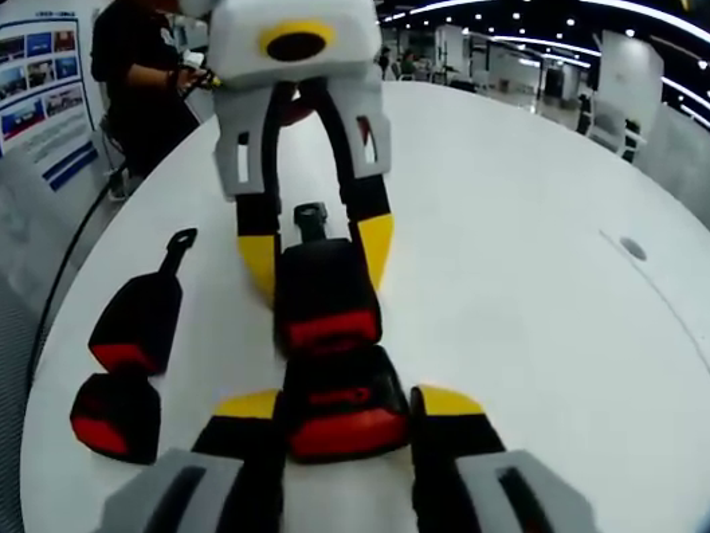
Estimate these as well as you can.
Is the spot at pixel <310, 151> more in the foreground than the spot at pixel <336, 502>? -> no
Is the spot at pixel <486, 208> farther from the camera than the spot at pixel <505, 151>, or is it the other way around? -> the spot at pixel <505, 151>
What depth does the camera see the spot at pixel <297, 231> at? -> about 0.230 metres
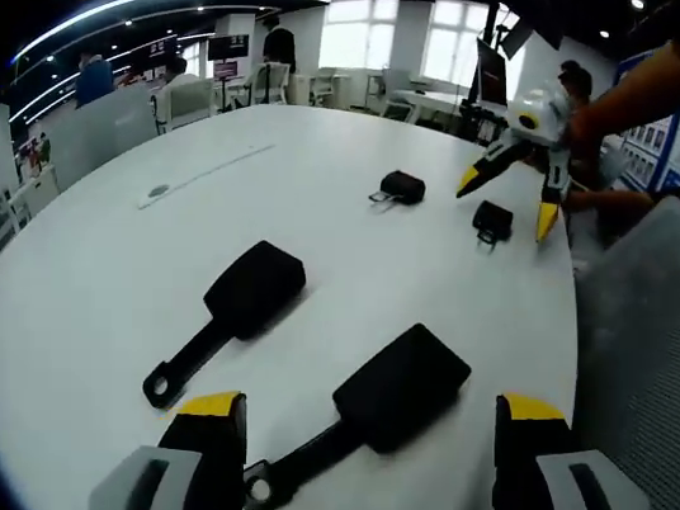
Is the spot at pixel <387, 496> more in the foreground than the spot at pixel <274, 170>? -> yes
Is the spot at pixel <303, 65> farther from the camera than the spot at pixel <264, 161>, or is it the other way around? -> the spot at pixel <303, 65>
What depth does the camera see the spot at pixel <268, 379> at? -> about 0.159 metres
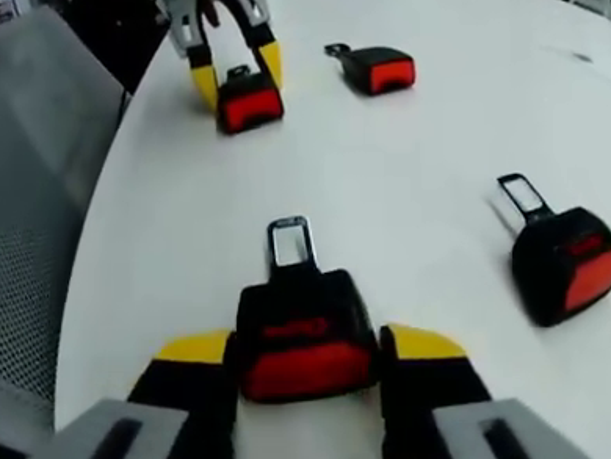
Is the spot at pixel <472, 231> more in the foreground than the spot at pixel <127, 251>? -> yes
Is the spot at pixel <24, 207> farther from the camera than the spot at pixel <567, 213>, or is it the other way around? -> the spot at pixel <24, 207>
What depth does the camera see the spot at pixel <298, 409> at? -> about 0.115 metres
